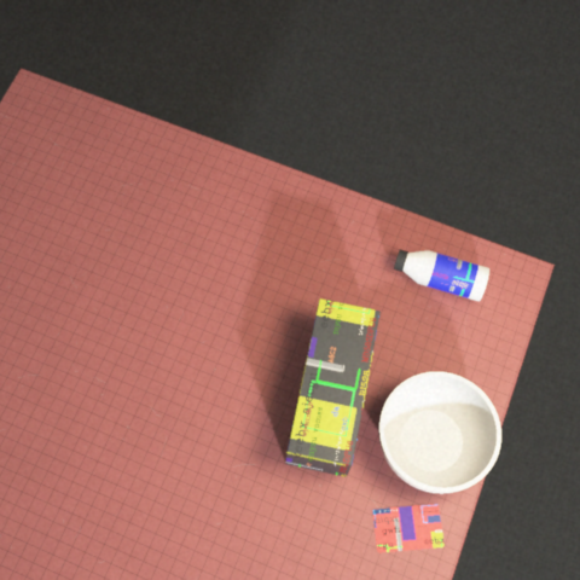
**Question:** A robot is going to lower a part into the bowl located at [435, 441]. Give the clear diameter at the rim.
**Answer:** ~142 mm

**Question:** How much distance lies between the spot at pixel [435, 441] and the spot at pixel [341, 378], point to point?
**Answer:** ~166 mm

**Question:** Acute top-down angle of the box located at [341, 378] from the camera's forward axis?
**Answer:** ~8 deg

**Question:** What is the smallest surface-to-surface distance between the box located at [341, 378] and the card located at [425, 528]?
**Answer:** ~54 mm

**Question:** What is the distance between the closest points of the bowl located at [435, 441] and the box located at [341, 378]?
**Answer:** ~26 mm

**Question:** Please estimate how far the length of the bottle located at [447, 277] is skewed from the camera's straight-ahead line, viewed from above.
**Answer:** ~76 deg

